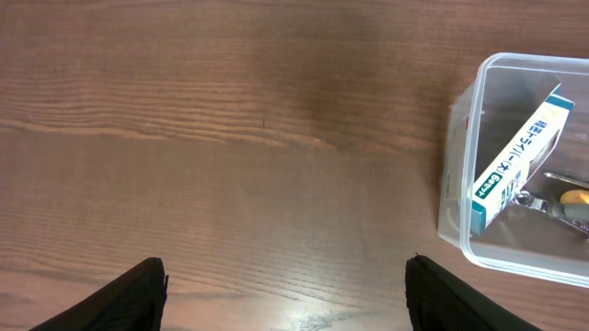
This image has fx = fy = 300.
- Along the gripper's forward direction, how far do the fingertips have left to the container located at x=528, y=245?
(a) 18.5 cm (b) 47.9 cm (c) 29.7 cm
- (a)
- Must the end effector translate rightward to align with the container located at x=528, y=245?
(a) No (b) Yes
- (b)
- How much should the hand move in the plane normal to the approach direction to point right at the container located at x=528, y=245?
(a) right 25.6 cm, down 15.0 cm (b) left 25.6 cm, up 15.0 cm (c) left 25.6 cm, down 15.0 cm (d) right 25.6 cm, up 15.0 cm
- (a)
